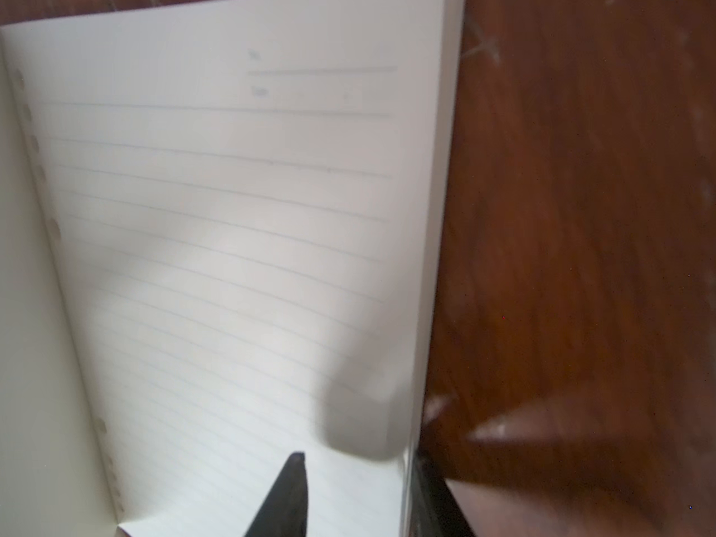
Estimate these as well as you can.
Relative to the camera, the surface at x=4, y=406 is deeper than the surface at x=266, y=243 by 0.035 m.
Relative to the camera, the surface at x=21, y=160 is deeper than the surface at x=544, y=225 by 0.060 m.
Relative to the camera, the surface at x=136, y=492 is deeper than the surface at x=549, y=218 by 0.104 m.
